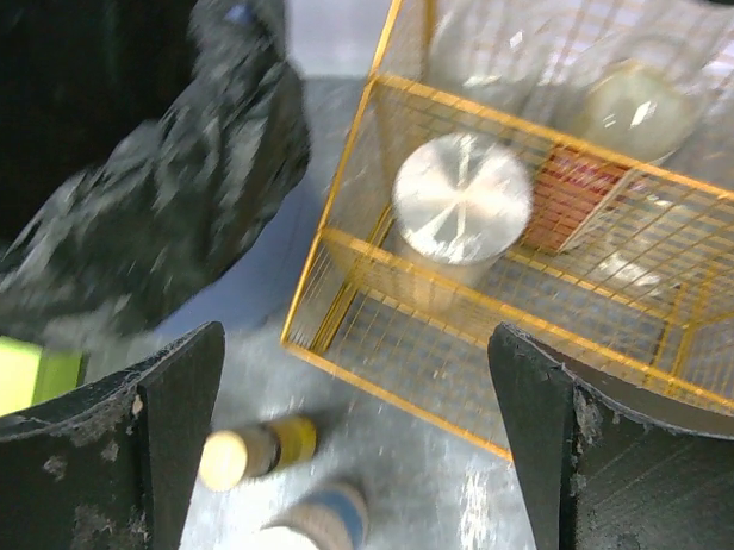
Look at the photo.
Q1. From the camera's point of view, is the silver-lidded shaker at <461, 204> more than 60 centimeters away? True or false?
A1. False.

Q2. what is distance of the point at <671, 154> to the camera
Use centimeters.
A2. 22.2 centimeters.

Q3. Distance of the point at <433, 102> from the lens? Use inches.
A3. 9.5 inches.

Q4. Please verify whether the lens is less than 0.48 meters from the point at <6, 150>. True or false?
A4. True.

